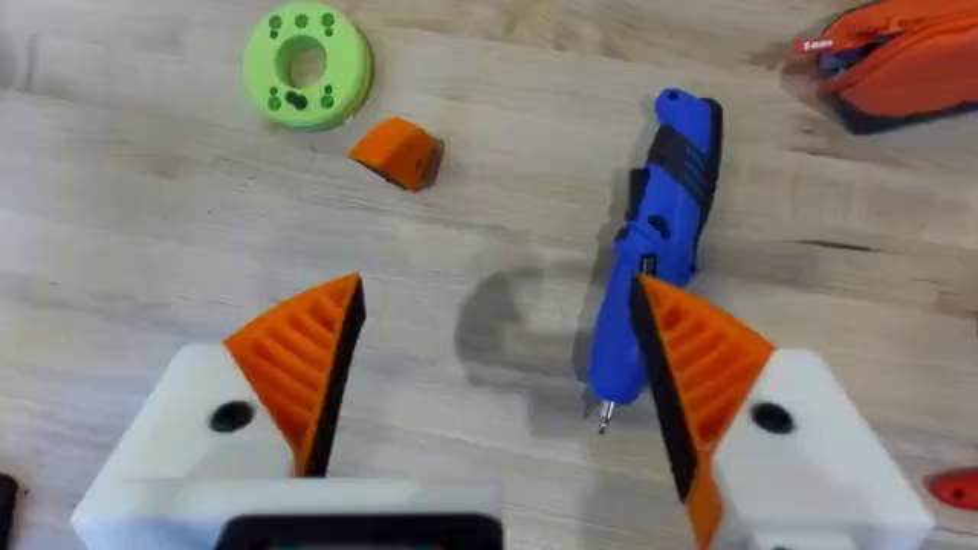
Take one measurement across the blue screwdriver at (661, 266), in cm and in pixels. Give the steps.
Real span ≈ 5.0 cm
Edges: (615, 255), (692, 274)
Span in the image = √((692 − 615)² + (274 − 255)²) = 79 px
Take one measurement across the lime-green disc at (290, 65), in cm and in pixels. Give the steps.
Real span ≈ 9.0 cm
Edges: (243, 65), (372, 65)
Span in the image = 372 − 243 = 129 px
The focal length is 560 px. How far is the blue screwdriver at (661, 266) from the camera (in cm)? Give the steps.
Depth = focal length × real span ÷ span in the image = 560 × 5.0 ÷ 79 = 35.4 cm
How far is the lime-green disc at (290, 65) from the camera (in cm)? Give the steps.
Depth = focal length × real span ÷ span in the image = 560 × 9.0 ÷ 129 = 39.1 cm
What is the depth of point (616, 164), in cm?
38.9
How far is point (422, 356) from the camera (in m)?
0.399
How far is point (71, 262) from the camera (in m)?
0.423
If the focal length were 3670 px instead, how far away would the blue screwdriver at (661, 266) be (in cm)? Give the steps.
Depth = focal length × real span ÷ span in the image = 3670 × 5.0 ÷ 79 = 232.3 cm
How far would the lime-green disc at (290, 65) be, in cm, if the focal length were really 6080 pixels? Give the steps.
Depth = focal length × real span ÷ span in the image = 6080 × 9.0 ÷ 129 = 424.2 cm
